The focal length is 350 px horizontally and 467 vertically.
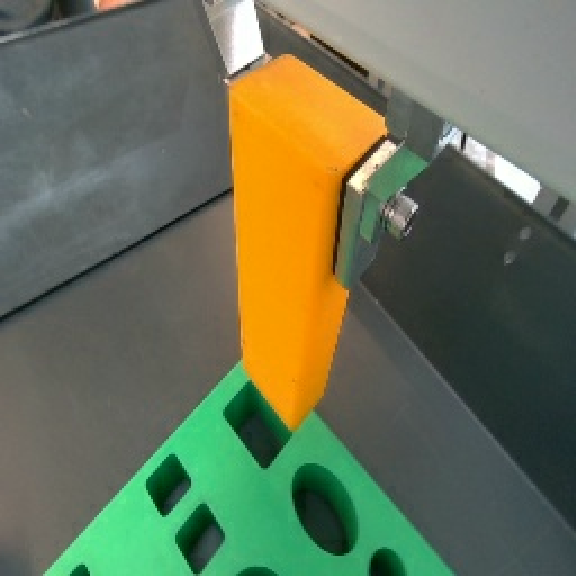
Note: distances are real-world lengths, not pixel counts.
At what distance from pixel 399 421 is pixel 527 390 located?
0.11 meters

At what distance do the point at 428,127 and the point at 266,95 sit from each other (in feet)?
0.19

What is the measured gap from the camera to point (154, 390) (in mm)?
352

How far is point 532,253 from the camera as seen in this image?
27.9 cm

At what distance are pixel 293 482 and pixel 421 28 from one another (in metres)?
0.26

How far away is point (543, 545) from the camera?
0.951 feet

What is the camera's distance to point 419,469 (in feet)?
1.05

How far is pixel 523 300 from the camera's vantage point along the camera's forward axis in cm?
29.1

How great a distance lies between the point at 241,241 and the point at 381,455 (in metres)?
0.24

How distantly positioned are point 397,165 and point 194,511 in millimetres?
235

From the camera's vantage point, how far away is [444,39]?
2.62 inches

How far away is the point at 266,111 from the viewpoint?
0.12m

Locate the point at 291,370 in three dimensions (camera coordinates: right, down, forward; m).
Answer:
(0.005, 0.032, 0.182)

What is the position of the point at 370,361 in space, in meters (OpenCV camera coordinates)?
(0.094, 0.058, 0.372)

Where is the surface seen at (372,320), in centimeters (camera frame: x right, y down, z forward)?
(10.3, 2.8, 39.7)

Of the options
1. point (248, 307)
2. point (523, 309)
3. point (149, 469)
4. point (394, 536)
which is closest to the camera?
point (248, 307)

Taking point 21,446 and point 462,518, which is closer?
point 462,518

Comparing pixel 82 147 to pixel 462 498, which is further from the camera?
pixel 82 147

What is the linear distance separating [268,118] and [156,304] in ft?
1.06

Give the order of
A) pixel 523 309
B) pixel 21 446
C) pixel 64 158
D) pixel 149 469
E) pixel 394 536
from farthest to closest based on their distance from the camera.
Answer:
pixel 64 158
pixel 21 446
pixel 523 309
pixel 149 469
pixel 394 536

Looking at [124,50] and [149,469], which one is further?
[124,50]

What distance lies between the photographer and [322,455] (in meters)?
0.27

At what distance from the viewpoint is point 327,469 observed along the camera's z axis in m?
0.27
